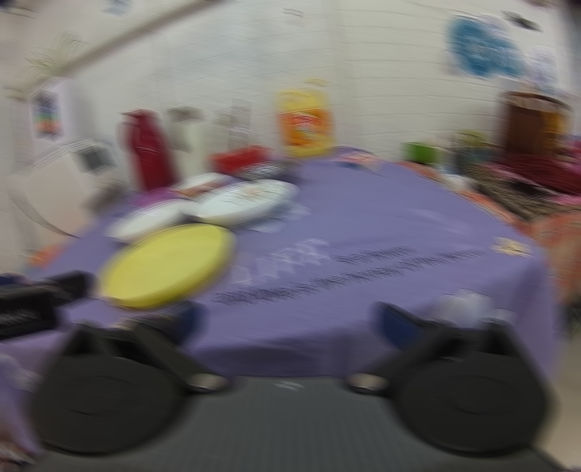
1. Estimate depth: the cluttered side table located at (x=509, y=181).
24.1 in
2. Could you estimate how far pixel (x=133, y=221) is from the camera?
19.6 in
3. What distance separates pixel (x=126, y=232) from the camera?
18.2 in
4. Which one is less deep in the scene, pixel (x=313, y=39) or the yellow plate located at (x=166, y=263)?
The yellow plate located at (x=166, y=263)
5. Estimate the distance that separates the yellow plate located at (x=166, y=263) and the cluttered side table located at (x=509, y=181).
35.4 in
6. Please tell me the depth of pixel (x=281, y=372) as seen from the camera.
7.8 in
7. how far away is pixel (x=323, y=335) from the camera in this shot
7.6 in
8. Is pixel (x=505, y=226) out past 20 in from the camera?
No
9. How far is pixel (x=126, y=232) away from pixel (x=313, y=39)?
34.9 in
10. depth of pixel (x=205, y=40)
30.2 in
